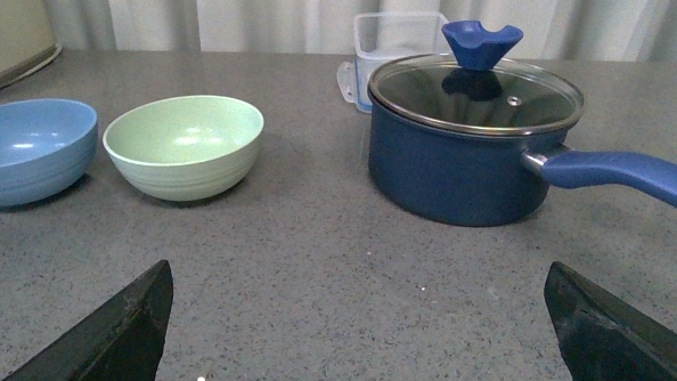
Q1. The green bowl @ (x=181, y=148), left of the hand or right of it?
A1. left

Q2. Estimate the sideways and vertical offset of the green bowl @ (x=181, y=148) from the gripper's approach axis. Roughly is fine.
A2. left by 14 cm, down by 13 cm

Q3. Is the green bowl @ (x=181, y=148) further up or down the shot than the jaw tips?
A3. up

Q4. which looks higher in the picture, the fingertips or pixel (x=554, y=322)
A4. the fingertips

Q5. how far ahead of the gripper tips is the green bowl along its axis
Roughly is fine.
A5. approximately 32 cm

